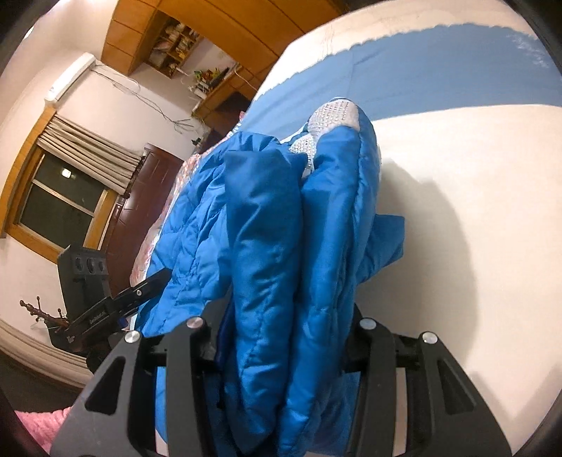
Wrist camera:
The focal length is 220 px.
**Question:** Give me the direct distance from the spot @ (330,119) to the point at (250,87).
**Answer:** About 2.270 m

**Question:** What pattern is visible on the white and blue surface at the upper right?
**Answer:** Broad blue stripe on white

**Question:** The point at (376,107) — depth?
**Answer:** About 0.244 m

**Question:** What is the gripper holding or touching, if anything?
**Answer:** A blue puffy garment

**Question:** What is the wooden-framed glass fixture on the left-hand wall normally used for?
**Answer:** Letting in light and air

